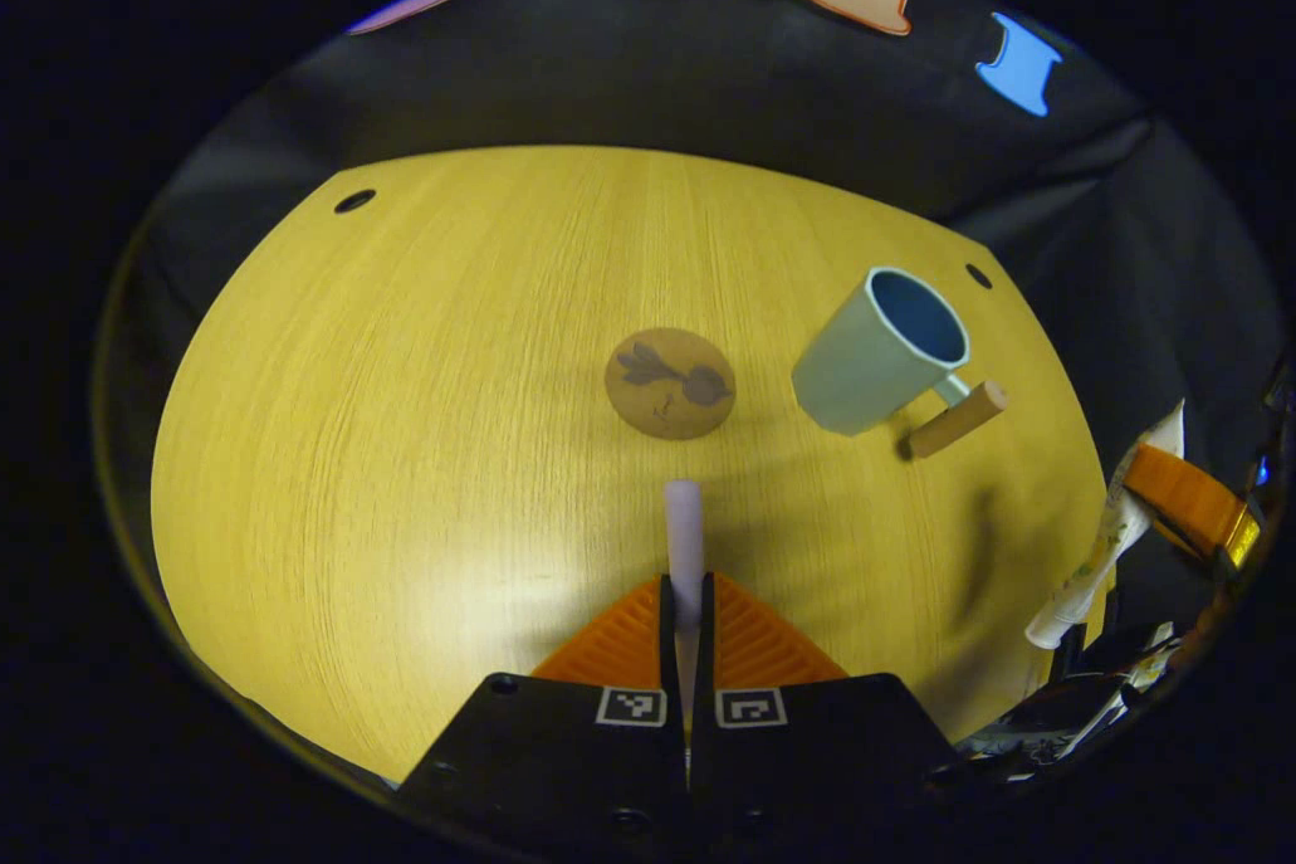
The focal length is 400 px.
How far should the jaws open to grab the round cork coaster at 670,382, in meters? ~0.083 m
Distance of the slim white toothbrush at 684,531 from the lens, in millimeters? ~134 mm
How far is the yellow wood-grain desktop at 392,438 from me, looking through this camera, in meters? ~0.191 m
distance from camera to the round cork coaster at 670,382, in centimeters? ~25.0 cm
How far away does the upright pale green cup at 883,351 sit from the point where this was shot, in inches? ~7.4 in
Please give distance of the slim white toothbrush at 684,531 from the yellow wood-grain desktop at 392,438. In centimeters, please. ~18.9 cm
